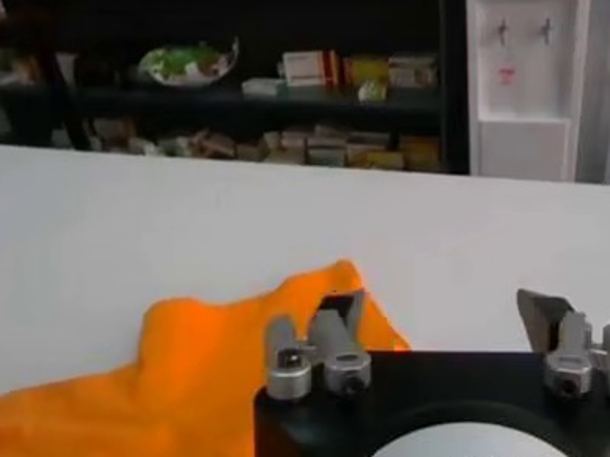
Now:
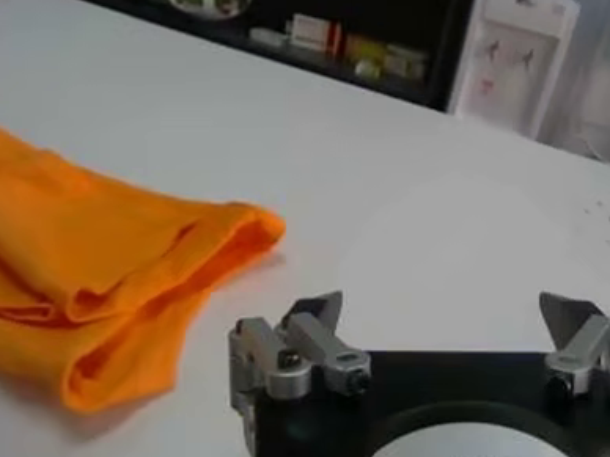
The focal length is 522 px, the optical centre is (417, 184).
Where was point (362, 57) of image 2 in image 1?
[365, 79]
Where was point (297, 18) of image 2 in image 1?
[287, 57]
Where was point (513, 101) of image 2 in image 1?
[542, 83]
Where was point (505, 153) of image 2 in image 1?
[516, 218]
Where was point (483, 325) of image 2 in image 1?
out of view
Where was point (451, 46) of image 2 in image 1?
[457, 39]
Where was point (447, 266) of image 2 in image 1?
out of view
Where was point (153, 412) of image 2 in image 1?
out of view
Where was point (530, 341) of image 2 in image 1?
out of view
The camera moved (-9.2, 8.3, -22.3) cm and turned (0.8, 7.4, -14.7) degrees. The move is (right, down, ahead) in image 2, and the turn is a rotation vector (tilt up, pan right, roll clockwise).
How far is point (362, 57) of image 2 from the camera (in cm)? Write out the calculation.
Match in image 1: (365, 79)
Lens distortion: small
Without the rotation = (365, 79) rotated by (-0.8, -7.4, 14.7) degrees = (325, 66)
Parallax in x = 325 − 362 = -37 px
Pixels from centre = 325 − 417 = -92 px
Depth = (focal length × move right − pixels from centre × move ahead) ÷ parallax = (522 × (-9.2) − (-92) × (-22.3)) ÷ (-37) = (-4802.4 − 2051.6) ÷ (-37) = -6854 ÷ (-37) = 185.2 cm
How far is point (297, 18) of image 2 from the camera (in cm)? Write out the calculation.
Match in image 1: (287, 57)
Lens distortion: small
Without the rotation = (287, 57) rotated by (-0.8, -7.4, 14.7) degrees = (252, 22)
Parallax in x = 252 − 297 = -45 px
Pixels from centre = 252 − 417 = -165 px
Depth = (focal length × move right − pixels from centre × move ahead) ÷ parallax = (522 × (-9.2) − (-165) × (-22.3)) ÷ (-45) = (-4802.4 − 3679.5) ÷ (-45) = -8481.9 ÷ (-45) = 188.5 cm
